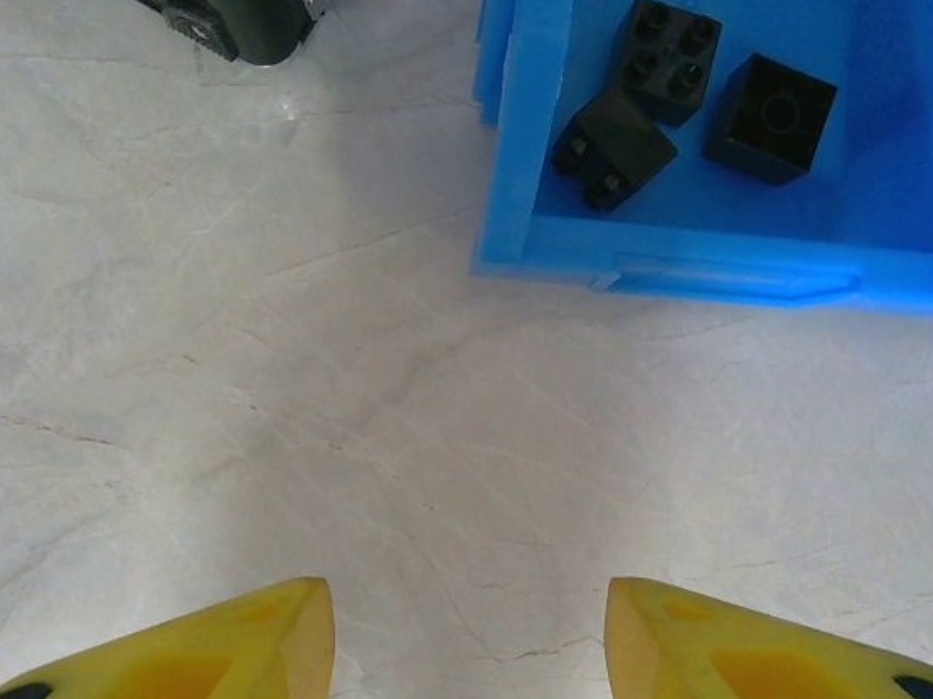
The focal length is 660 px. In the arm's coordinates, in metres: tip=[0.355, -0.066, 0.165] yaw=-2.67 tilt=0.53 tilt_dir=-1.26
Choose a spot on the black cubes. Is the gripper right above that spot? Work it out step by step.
Black cubes: at (671, 96)
Going straight down, the gripper lands at: (428, 491)
Error right in the picture ~ 0.082 m
Error up in the picture ~ 0.135 m
Picture right, in the arm's axes = (cos(yaw), sin(yaw)) = (cos(-2.67), sin(-2.67)) = (-0.891, -0.454)
Picture up, in the arm's axes = (-sin(yaw), cos(yaw)) = (0.454, -0.891)
Move = error right * picture right + error up * picture up = 0.082 * (-0.891, -0.454) + 0.135 * (0.454, -0.891) = (-0.012, -0.158) m
New position = tip + move = (0.355, -0.066) + (-0.012, -0.158) = (0.343, -0.224) m
Length of the move = sqrt((-0.012)**2 + (-0.158)**2) = 0.158 m
Lined up (within 0.02 m)? 0.158 >= 0.02, so no
